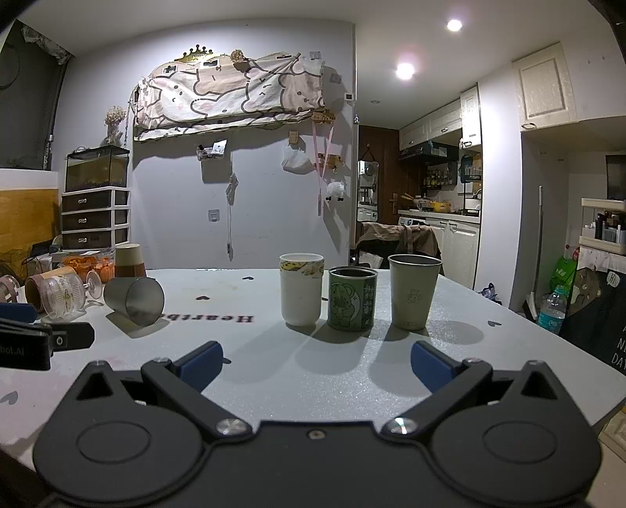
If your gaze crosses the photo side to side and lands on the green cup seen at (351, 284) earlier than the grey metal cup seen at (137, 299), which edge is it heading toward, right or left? left
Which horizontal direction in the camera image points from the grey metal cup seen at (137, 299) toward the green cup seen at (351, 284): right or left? right
